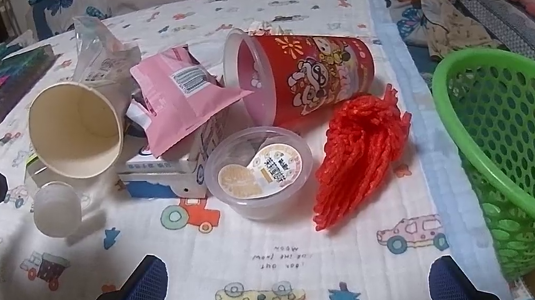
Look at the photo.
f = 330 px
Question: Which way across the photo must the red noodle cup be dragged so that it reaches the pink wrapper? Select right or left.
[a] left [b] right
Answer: [a]

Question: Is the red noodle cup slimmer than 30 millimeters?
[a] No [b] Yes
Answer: [a]

